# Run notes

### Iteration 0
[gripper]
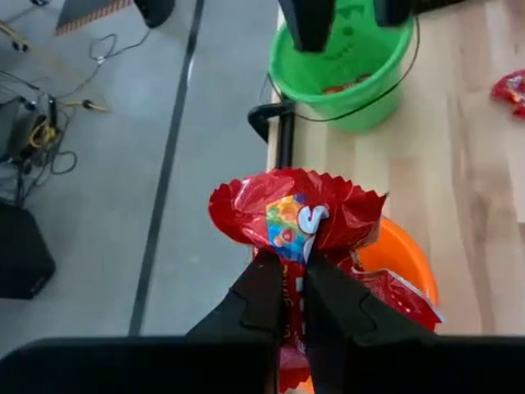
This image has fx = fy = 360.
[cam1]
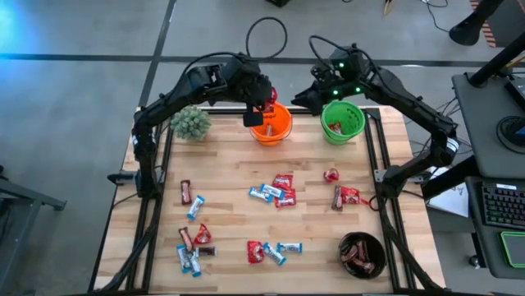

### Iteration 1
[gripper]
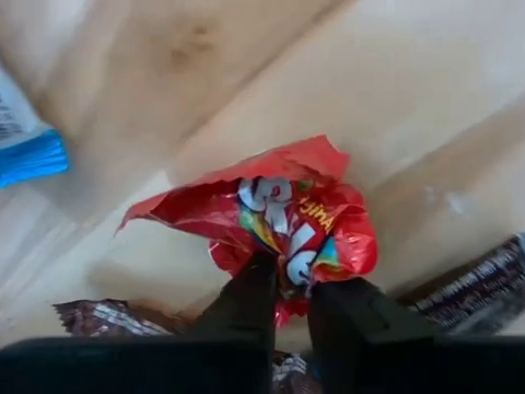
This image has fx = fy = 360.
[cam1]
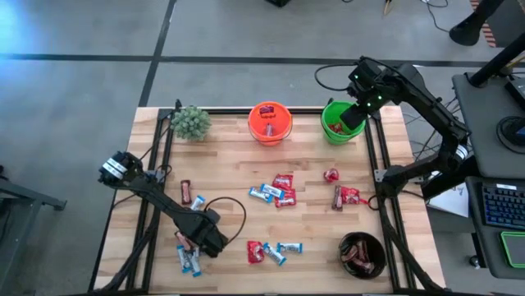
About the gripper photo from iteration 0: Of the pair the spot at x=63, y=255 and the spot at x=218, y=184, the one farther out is the spot at x=63, y=255.

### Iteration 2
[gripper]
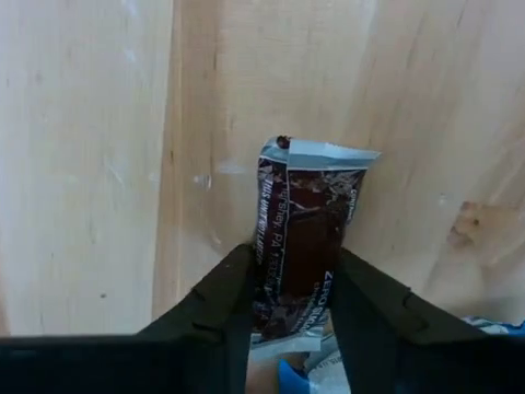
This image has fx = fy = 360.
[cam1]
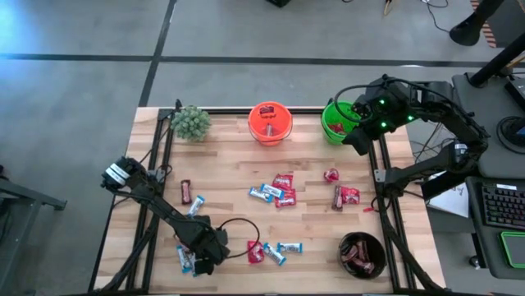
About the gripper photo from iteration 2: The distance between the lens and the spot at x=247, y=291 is 0.08 meters.
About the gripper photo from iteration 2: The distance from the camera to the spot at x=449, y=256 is 0.11 meters.
